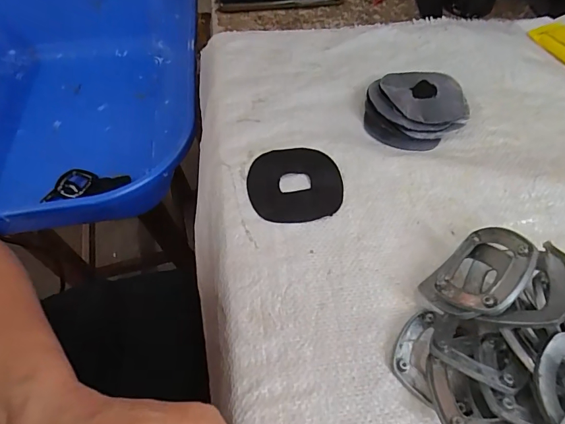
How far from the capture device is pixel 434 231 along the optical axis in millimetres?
329

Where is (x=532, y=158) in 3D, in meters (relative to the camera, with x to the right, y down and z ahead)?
(0.233, -0.050, 0.363)

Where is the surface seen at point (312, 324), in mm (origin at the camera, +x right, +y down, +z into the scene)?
(21, 79, 286)

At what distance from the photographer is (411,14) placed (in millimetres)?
512

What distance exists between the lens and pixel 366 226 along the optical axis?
0.329m

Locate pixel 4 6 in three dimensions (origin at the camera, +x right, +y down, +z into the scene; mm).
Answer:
(-543, -403, 775)

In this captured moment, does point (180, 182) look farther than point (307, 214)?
Yes

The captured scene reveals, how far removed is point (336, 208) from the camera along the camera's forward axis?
0.337 m

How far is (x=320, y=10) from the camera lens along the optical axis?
0.510m

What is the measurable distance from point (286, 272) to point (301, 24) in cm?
34.1

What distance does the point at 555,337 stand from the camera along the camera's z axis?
0.232 m

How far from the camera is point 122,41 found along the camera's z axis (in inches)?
32.86

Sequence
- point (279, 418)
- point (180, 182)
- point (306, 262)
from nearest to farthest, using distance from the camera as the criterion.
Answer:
point (279, 418)
point (306, 262)
point (180, 182)

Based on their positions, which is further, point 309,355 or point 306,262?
point 306,262

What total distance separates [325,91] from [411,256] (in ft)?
0.646

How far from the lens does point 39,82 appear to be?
2.681 ft

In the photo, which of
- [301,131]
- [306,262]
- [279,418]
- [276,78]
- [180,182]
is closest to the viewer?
[279,418]

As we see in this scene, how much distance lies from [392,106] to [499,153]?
0.361 feet

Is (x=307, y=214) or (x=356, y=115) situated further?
(x=356, y=115)

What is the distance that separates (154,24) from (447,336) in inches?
32.44

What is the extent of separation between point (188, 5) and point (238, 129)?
0.524 m

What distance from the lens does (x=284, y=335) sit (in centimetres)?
28.1

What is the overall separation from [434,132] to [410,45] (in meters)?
0.149
